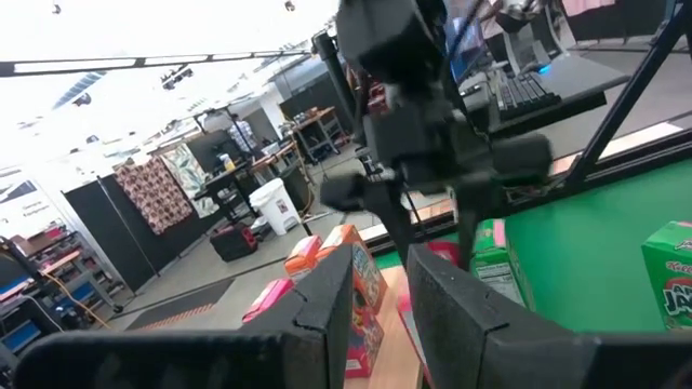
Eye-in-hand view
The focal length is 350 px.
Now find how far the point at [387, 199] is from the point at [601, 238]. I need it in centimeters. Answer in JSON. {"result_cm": 39}
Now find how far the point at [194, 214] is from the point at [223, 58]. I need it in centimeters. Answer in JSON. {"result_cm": 263}
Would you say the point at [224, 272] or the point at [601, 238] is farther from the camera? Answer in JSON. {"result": "point at [224, 272]"}
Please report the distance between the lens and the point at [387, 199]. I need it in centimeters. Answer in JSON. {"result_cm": 29}
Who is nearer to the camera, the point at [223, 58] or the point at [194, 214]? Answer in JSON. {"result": "point at [223, 58]"}
